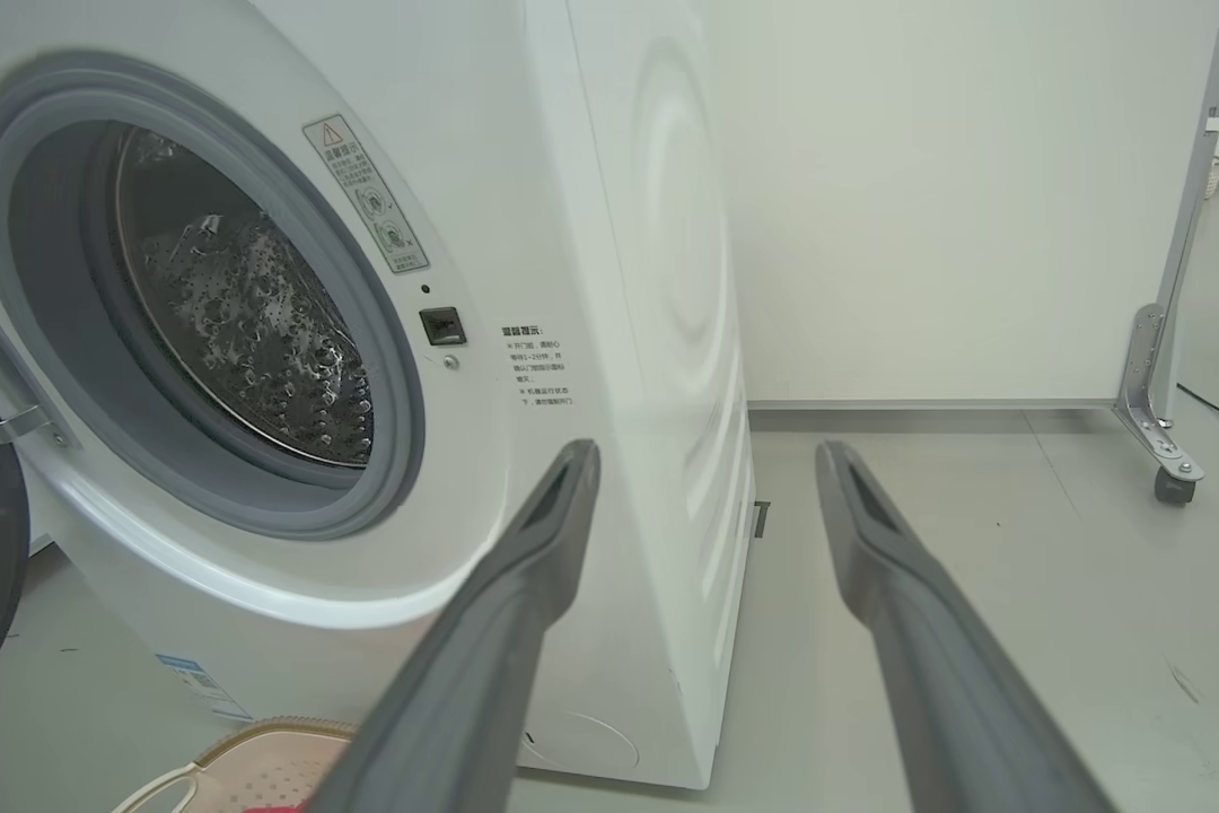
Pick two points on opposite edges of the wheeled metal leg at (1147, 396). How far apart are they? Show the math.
Physical span: about 24.1 cm
Edges: (1132, 332), (1173, 502)
Span in pixels = sqrt((1173 - 1132)^2 + (502 - 332)^2) = 175 px
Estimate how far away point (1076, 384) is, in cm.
82.6
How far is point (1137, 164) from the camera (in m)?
0.652
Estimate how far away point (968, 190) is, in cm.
71.1
